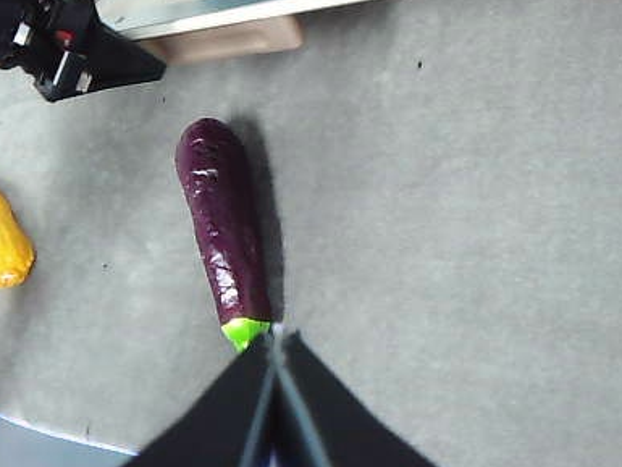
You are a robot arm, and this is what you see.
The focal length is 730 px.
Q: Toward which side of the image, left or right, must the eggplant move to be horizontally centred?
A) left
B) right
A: B) right
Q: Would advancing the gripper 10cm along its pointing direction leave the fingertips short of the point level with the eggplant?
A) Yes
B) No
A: A) Yes
